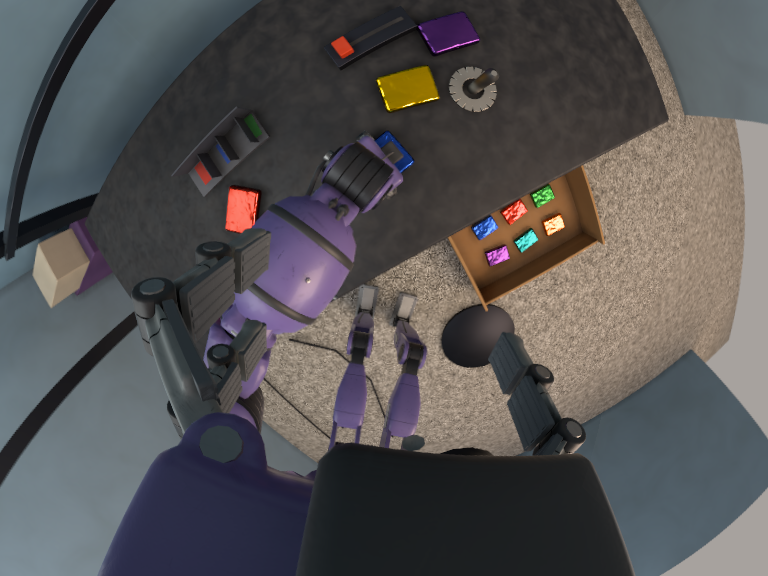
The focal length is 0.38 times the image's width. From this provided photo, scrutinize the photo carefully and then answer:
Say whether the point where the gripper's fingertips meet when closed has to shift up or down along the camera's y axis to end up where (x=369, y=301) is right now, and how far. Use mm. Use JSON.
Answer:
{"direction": "down", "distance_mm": 50}

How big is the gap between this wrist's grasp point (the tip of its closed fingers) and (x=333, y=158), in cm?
22.5

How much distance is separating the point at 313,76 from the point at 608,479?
2885 millimetres

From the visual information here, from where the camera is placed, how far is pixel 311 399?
188.6 cm

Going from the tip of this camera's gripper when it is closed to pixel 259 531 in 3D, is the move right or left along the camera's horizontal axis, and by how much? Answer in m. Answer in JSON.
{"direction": "left", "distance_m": 0.017}

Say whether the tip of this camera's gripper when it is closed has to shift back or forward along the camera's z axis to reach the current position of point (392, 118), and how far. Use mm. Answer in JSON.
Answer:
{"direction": "forward", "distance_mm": 367}

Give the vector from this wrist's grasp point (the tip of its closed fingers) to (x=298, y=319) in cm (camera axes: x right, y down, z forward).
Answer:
(-8.7, 1.3, 13.4)

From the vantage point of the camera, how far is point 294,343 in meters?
1.672

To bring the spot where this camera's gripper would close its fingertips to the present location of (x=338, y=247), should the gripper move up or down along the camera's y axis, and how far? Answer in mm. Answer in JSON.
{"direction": "up", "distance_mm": 59}

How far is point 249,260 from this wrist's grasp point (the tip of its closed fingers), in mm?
75

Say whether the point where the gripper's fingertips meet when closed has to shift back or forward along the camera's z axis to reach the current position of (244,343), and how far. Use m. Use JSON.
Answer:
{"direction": "back", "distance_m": 0.018}

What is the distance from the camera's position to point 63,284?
2.644ft

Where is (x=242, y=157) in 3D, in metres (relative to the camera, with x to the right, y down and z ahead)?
(-0.309, -0.285, 0.546)

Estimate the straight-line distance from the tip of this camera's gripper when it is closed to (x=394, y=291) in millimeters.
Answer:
1345

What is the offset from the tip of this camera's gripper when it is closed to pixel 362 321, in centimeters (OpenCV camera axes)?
(-9.1, 12.3, 107.7)

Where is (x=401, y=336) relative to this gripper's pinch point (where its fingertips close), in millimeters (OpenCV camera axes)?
(70, 176, 1012)

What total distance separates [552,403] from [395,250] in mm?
558

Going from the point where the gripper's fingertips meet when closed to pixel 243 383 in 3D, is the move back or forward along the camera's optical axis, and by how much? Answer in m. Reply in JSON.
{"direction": "forward", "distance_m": 0.139}

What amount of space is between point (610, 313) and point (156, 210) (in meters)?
2.316

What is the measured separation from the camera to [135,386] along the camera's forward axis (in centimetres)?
122.8
